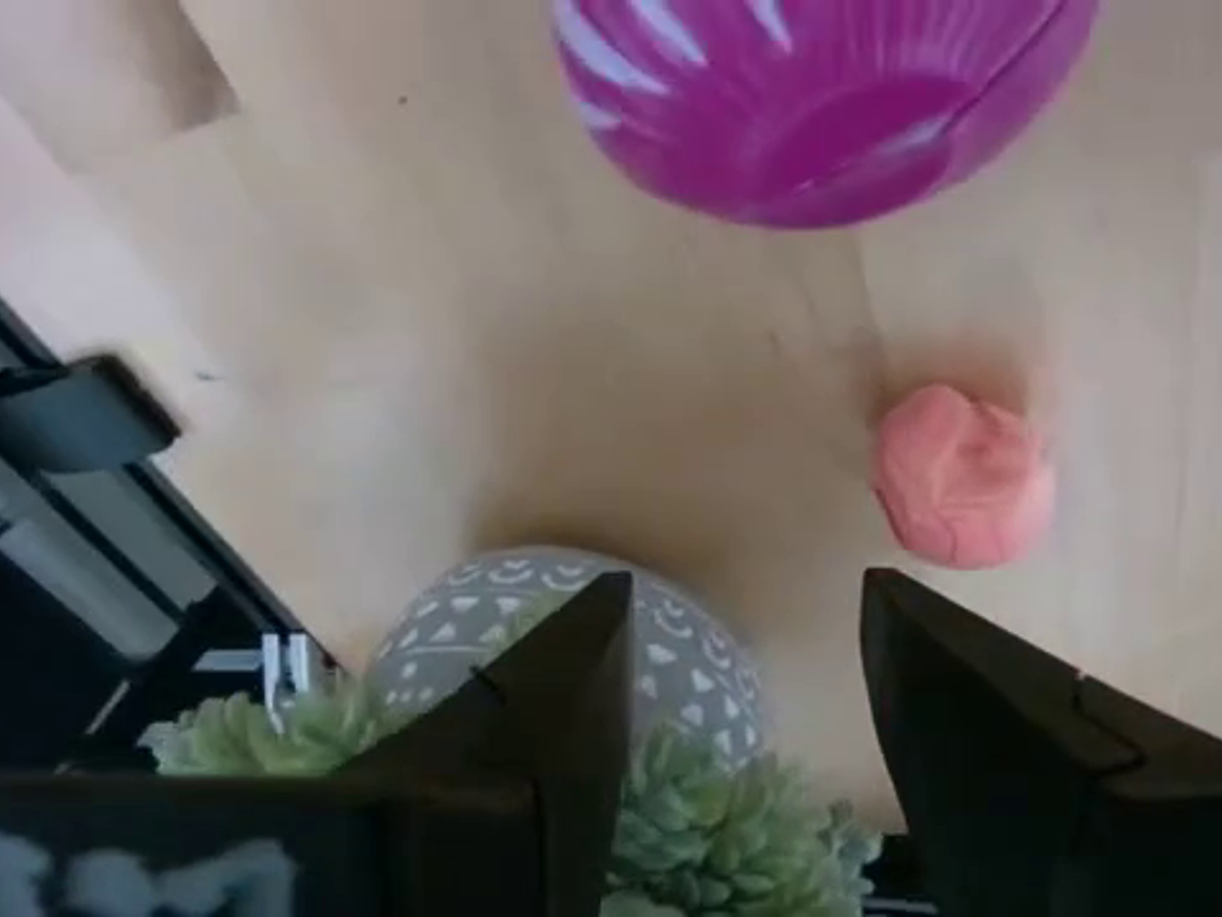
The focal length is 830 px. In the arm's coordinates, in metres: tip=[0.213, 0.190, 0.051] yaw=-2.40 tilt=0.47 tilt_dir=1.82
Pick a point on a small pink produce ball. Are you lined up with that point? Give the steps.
Small pink produce ball: at (963, 472)
Spot straight below the gripper: (796, 359)
Gap right in the image ≈ 0.031 m
Gap up in the image ≈ -0.009 m
Image right, in the arm's axes = (cos(yaw), sin(yaw)) = (cos(-2.40), sin(-2.40)) = (-0.737, -0.675)
Image up, in the arm's axes = (-sin(yaw), cos(yaw)) = (0.675, -0.737)
Move = gap right × image right + gap up × image up = 0.031 × (-0.737, -0.675) + (-0.009) × (0.675, -0.737) = (-0.029, -0.014) m
Goal = tip + move = (0.213, 0.190) + (-0.029, -0.014) = (0.184, 0.176) m
Distance to move = √((-0.029)² + (-0.014)²) = 0.032 m
Lined up (within 0.02 m)? 0.032 ≥ 0.02, so no
